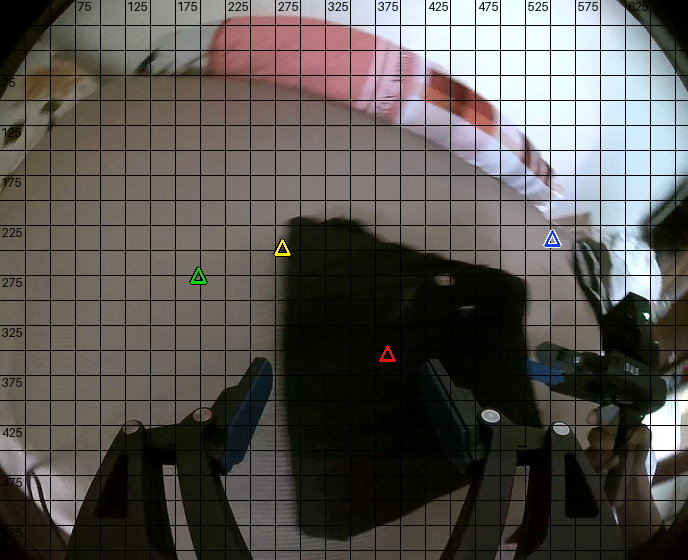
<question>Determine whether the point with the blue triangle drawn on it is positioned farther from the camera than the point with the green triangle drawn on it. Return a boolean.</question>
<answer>True</answer>
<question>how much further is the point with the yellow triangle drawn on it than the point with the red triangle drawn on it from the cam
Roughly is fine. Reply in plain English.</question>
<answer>The depth gap between the point with the red triangle drawn on it and the farther point with the yellow triangle drawn on it is 3 cm.</answer>
